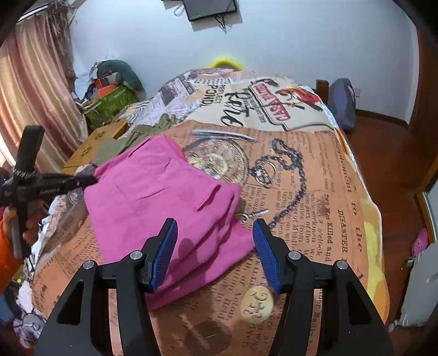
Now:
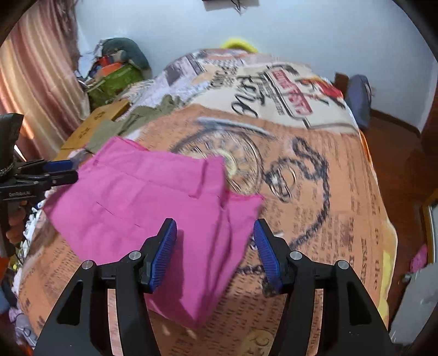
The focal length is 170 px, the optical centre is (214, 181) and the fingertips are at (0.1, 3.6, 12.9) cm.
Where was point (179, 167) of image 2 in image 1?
[181, 172]
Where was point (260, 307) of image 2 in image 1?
[255, 266]
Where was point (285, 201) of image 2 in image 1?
[268, 187]
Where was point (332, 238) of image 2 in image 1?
[309, 210]
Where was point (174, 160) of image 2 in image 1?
[176, 165]
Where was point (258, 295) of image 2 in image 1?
[252, 256]
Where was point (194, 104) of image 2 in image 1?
[189, 120]
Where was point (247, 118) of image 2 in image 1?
[234, 128]
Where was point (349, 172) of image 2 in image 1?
[321, 160]
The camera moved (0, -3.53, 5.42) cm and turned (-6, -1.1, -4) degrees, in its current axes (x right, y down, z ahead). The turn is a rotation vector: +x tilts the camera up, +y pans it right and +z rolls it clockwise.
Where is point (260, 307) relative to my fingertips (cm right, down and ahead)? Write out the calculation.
Match in image 1: (255, 266)
Lens distortion: too large to triangulate
Depth by eye ~ 11.6 cm
Right of the camera ~ 4.1 cm
Down from the camera ~ 11.1 cm
Offset = (right, down, depth) - fingertips = (4.1, 11.1, 11.6) - (0.1, 3.6, 12.9) = (4.0, 7.5, -1.3) cm
Between the fingers? no
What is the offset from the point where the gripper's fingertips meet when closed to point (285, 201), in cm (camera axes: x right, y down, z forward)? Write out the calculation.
Match in image 1: (268, 187)
Lens distortion: small
Without the rotation = (268, 187) rotated by (6, 1.1, 4) degrees = (272, 173)
Shift in y = 173 - 201 = -28 px
Pixels from centre = 173 - 181 = -8 px
Depth = (focal length * move down - pixels from centre * move ahead) / shift = (170 * (-3.53) - (-8) * 5.42) / (-28) = (-600.1 - (-43.36)) / (-28) = -556.74 / (-28) = 19.9 cm
Right of the camera ~ 8.9 cm
Down from the camera ~ 2.5 cm
Offset = (right, down, depth) - fingertips = (8.9, 2.5, 19.9) - (0.1, 3.6, 12.9) = (8.8, -1.1, 7.0) cm
Between the fingers? no
